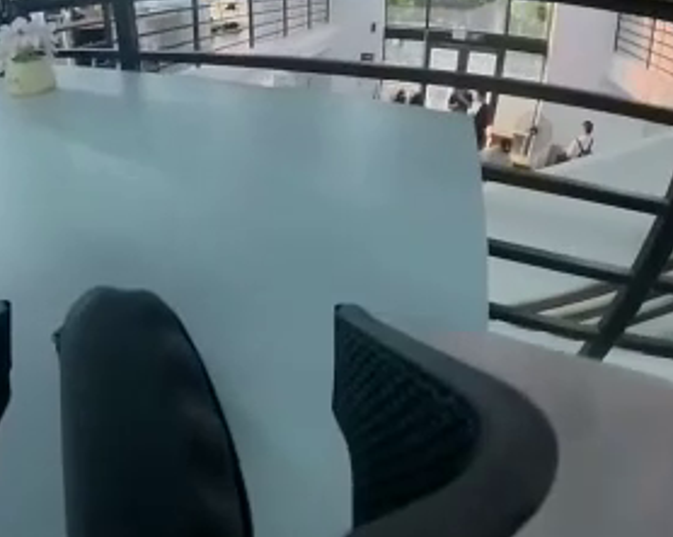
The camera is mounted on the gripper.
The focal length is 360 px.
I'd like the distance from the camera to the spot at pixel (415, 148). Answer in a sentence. The picture puts the spot at pixel (415, 148) at a depth of 50.9 centimetres.
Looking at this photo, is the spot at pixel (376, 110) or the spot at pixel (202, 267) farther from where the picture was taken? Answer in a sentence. Given the spot at pixel (376, 110) and the spot at pixel (202, 267), the farther one from the lens is the spot at pixel (376, 110).
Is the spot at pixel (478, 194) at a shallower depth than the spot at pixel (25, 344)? no
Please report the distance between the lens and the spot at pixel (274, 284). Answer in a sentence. The estimated depth of the spot at pixel (274, 284) from the camera is 29.3 centimetres.
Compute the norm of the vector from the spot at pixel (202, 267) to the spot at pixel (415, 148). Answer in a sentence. The estimated distance from the spot at pixel (415, 148) to the spot at pixel (202, 267) is 34.6 centimetres.
